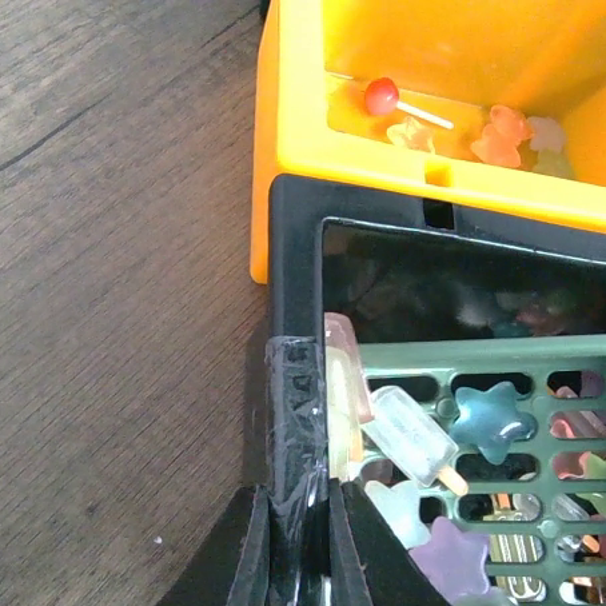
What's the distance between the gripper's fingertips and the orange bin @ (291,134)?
2.9 inches
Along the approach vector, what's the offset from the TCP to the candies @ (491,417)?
2.0 inches
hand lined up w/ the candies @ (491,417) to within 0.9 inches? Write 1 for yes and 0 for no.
0
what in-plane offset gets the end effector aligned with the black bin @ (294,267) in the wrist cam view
left: 0.0 inches / up: 1.6 inches
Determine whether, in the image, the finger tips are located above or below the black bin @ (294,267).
below
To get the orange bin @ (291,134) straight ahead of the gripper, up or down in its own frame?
up
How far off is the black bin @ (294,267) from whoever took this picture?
3.7 inches
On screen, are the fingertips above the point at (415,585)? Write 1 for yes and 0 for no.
1
